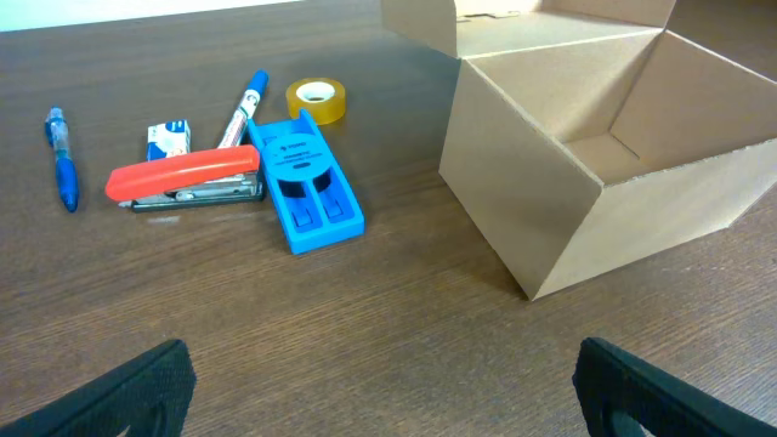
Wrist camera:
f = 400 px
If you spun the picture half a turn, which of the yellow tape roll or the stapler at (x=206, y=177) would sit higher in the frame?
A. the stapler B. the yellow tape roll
A
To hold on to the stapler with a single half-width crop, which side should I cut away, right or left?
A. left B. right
B
